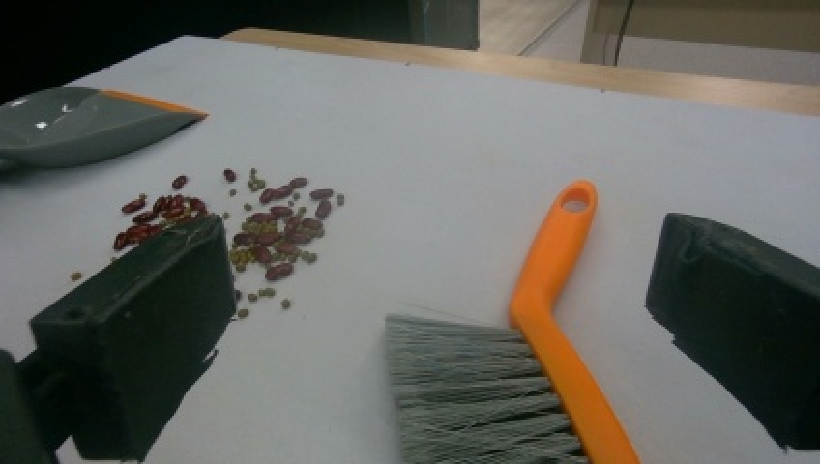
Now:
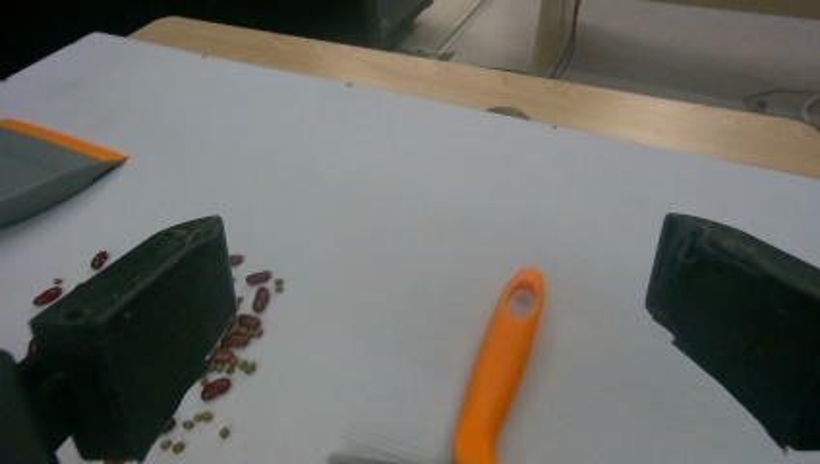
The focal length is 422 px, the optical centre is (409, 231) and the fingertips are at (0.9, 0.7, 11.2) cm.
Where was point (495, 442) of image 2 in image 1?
[554, 305]
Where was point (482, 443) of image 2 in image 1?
[541, 303]
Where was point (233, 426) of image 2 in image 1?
[293, 300]
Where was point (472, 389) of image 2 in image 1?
[529, 266]
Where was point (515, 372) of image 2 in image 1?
[571, 253]
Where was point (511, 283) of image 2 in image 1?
[565, 190]
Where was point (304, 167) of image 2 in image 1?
[365, 119]
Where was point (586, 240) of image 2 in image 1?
[638, 168]
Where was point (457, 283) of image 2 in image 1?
[511, 196]
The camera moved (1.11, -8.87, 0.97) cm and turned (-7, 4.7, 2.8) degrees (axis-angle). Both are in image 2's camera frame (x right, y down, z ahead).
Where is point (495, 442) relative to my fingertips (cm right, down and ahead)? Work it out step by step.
Same point in image 1: (554, 305)
Lens distortion: small
With the camera's turn undone = (554, 305) rotated by (7, -4.7, -2.8) degrees = (517, 246)
Parallax in y = 246 - 442 = -196 px
Pixels from centre = 246 - 231 = 15 px
Depth = (focal length * move down - pixels from centre * move ahead) / parallax = (422 * (-8.87) - 15 * 0.97) / (-196) = (-3743.14 - 14.55) / (-196) = -3757.69 / (-196) = 19.2 cm
Right of the camera = (x - centre x) * depth / focal length = (495 - 409) * 19.2 / 422 = 3.9 cm
Down from the camera = (y - centre y) * depth / focal length = (442 - 231) * 19.2 / 422 = 9.6 cm
From the fingertips = (right, down, depth) - fingertips = (3.9, 9.6, 19.2) - (0.9, 0.7, 11.2) = (3.0, 8.9, 8.0) cm
Between the fingers? no
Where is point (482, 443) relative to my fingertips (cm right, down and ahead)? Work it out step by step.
Same point in image 1: (541, 303)
Lens distortion: small
With the camera's turn undone = (541, 303) rotated by (7, -4.7, -2.8) degrees = (504, 244)
Parallax in y = 244 - 443 = -199 px
Pixels from centre = 244 - 231 = 13 px
Depth = (focal length * move down - pixels from centre * move ahead) / parallax = (422 * (-8.87) - 13 * 0.97) / (-199) = (-3743.14 - 12.61) / (-199) = -3755.75 / (-199) = 18.9 cm
Right of the camera = (x - centre x) * depth / focal length = (482 - 409) * 18.9 / 422 = 3.3 cm
Down from the camera = (y - centre y) * depth / focal length = (443 - 231) * 18.9 / 422 = 9.5 cm
From the fingertips = (right, down, depth) - fingertips = (3.3, 9.5, 18.9) - (0.9, 0.7, 11.2) = (2.4, 8.8, 7.7) cm
Between the fingers? no
